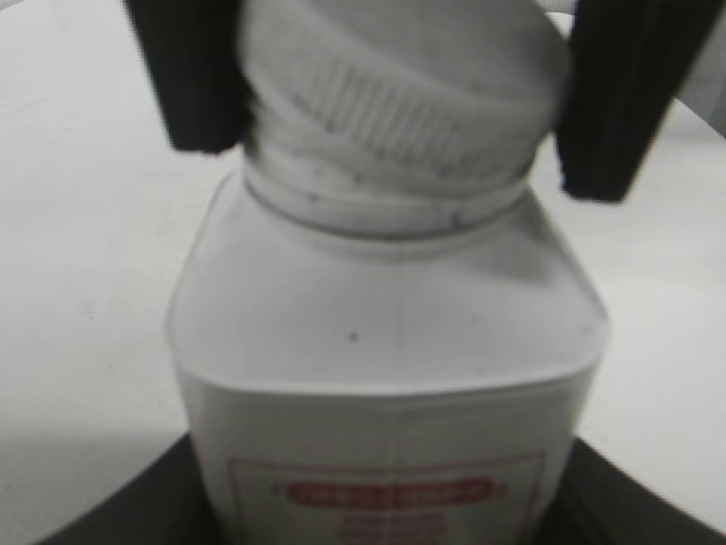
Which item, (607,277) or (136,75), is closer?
(607,277)

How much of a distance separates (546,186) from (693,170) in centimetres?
9.0

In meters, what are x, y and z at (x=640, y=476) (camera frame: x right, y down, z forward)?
(0.078, 0.063, 0.159)

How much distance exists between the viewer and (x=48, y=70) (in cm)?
41.3

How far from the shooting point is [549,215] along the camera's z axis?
0.265m

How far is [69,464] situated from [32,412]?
0.025 m

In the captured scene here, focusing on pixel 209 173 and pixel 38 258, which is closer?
pixel 38 258

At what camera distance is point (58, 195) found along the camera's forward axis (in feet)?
0.893

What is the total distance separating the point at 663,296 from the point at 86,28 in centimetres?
50.2

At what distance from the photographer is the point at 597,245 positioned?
255 millimetres

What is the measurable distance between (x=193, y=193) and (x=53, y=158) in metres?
0.088

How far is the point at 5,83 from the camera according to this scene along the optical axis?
38.9 cm

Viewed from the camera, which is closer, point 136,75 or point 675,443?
point 675,443

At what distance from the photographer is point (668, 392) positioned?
0.610 ft

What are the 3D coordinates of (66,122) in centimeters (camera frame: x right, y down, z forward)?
(-18.0, -8.0, 34.3)

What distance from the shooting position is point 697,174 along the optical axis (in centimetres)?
31.3

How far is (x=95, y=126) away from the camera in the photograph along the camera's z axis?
0.340m
